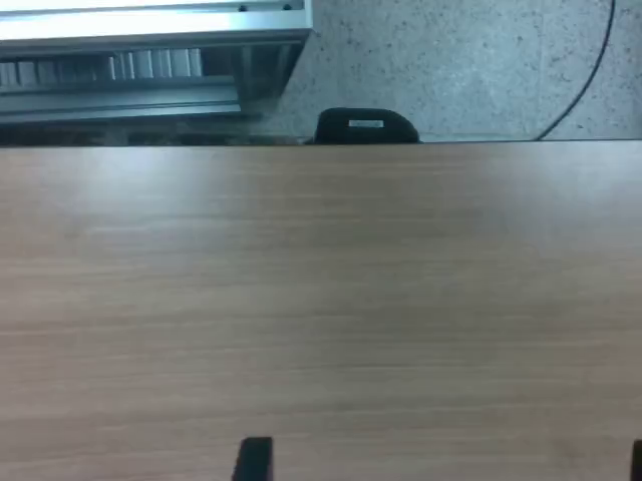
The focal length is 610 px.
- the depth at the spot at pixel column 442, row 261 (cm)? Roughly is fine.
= 51
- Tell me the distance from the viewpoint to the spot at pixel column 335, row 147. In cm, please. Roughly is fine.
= 48
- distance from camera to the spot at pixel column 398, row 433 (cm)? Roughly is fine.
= 52
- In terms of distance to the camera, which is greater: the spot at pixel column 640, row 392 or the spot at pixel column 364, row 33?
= spot at pixel column 364, row 33
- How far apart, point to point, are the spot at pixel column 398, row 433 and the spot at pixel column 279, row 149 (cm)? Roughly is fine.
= 26
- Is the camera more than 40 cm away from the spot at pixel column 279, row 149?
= yes
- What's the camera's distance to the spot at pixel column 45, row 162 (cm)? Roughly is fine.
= 46
